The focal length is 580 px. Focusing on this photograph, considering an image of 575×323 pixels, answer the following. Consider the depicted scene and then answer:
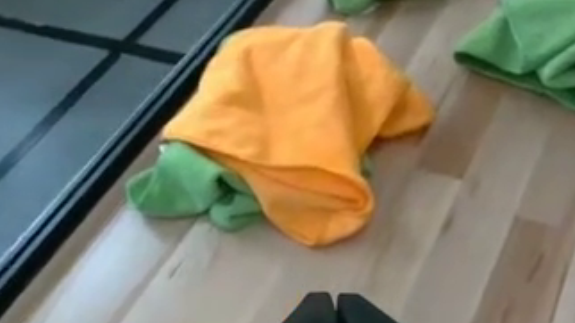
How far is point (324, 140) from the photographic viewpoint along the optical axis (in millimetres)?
443

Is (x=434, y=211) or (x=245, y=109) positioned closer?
(x=434, y=211)

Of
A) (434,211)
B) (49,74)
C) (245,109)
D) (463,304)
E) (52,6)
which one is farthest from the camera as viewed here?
(52,6)

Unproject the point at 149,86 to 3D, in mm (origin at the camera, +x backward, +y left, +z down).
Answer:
(-2136, 502, -267)

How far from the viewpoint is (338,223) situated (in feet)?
1.362

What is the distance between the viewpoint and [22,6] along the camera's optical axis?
2.781m

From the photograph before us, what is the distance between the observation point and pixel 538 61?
46.4cm

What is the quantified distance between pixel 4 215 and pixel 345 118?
1667mm

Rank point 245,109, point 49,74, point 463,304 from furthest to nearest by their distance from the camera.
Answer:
point 49,74, point 245,109, point 463,304

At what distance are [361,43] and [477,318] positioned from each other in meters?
0.245

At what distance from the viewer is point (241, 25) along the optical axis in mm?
637

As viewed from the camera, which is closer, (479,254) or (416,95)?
(479,254)

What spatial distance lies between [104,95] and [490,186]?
1.930 meters

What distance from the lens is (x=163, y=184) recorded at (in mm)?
462

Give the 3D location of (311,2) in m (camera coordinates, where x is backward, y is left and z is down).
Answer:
(-0.650, -0.026, -0.171)

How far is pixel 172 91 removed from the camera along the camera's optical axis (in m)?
0.563

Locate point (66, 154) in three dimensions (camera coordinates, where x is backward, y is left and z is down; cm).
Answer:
(-195.6, 74.3, -2.1)

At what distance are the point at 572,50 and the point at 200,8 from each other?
7.065 ft

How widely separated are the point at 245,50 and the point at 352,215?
189 millimetres

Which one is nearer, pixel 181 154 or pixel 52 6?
pixel 181 154

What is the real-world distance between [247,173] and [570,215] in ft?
0.756

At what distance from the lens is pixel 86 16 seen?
2.596 meters

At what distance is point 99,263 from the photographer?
0.451 meters
